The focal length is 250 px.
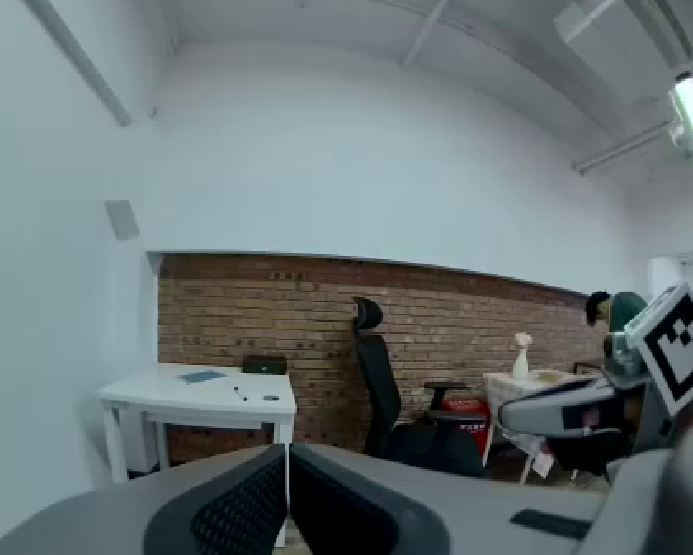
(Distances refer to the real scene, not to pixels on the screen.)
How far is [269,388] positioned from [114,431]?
70.7cm

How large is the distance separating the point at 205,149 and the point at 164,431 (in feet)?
5.720

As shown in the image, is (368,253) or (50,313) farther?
(368,253)

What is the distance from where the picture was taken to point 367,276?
62.76 inches

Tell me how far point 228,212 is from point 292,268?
48.9 cm

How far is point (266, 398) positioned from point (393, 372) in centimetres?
94.3

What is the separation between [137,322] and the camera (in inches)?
39.09

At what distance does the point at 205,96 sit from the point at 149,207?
0.826m

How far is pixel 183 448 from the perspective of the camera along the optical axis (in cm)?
110.6

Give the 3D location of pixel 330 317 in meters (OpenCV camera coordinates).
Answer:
(-0.089, 0.240, 1.491)

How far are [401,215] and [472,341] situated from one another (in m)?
1.022

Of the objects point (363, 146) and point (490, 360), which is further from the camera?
point (490, 360)

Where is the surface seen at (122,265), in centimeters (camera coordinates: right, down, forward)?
(-115.8, -11.6, 99.9)

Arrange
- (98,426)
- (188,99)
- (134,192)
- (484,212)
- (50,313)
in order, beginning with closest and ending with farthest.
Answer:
(50,313), (98,426), (134,192), (188,99), (484,212)

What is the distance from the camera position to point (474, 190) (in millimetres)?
1745

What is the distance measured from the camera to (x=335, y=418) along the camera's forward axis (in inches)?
55.59

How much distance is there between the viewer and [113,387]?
65.5 cm

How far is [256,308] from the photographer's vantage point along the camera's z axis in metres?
1.375

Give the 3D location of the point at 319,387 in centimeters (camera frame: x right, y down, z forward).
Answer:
(-14.6, 65.9, 140.9)

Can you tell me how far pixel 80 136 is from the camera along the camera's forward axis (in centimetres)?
64.9

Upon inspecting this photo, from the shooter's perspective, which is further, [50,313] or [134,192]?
[134,192]

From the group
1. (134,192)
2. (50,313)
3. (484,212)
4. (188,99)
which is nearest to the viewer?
(50,313)

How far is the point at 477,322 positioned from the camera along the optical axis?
5.897 feet
